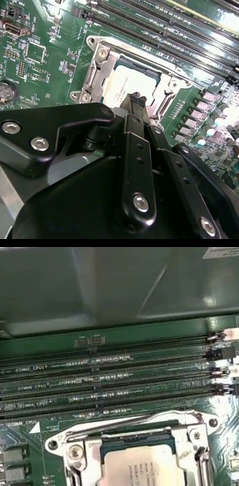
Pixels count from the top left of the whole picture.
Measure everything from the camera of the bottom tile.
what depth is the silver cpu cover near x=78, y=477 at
19 cm

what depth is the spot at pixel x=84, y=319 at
18 cm

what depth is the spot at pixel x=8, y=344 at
19 cm

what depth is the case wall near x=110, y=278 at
12 cm

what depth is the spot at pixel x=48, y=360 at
19 cm

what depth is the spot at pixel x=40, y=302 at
14 cm

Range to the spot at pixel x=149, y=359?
20 cm

